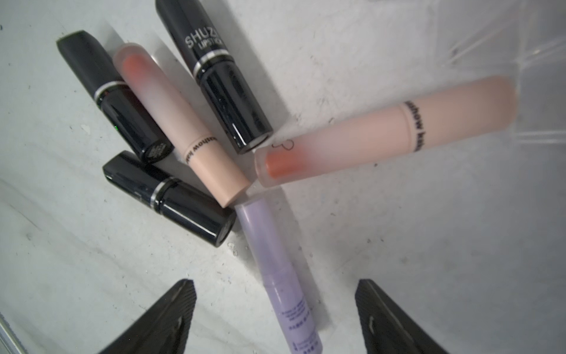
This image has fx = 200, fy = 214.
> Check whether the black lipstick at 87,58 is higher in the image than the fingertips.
Yes
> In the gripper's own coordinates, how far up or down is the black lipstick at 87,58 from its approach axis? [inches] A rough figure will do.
Up: 4 in
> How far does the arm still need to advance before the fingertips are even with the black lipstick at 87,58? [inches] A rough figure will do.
Approx. 2 in
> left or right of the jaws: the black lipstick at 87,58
Left
